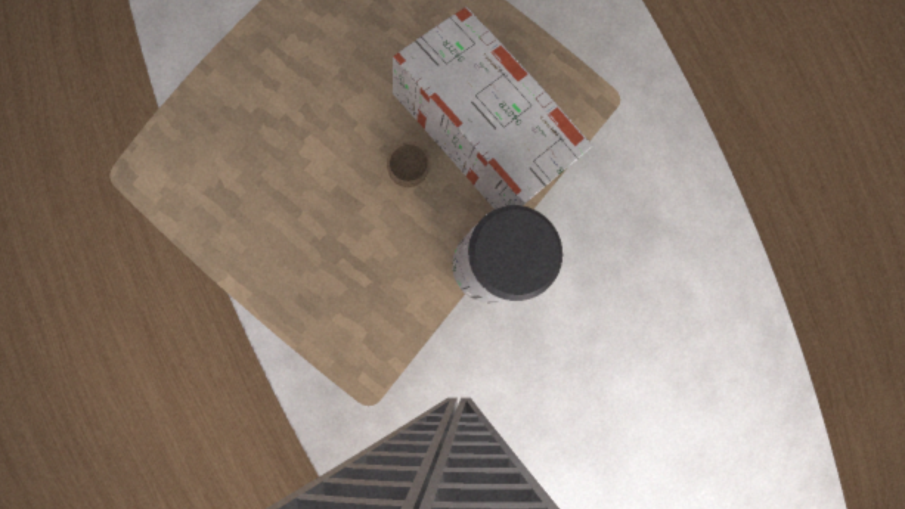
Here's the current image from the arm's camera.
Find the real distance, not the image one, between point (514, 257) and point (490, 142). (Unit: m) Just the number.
0.101
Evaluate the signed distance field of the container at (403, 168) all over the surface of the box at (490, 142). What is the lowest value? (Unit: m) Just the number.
0.015
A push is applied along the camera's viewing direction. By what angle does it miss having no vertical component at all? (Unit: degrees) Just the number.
82
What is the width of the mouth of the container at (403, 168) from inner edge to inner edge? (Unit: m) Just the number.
0.033
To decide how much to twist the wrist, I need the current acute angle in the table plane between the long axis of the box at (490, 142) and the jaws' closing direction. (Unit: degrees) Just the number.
48
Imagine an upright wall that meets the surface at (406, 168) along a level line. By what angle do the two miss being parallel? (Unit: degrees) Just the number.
90
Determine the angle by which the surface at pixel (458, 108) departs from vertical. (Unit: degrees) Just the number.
90
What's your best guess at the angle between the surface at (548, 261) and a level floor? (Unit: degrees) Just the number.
1
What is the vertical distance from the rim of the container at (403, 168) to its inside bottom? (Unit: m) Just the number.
0.014
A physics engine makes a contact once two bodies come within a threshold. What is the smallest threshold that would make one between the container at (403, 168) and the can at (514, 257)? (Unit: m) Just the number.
0.062
